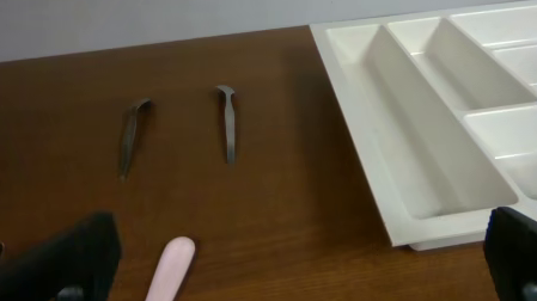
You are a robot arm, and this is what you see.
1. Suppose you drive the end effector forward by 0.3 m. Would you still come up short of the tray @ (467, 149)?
no
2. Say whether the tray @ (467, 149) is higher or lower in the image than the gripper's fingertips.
higher
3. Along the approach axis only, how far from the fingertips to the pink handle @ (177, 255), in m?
0.125 m
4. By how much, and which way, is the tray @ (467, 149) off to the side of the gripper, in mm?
129 mm to the right
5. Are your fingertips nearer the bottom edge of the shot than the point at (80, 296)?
no
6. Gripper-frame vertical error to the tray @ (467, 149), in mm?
104 mm down
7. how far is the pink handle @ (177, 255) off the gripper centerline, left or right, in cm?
9.1 cm to the left
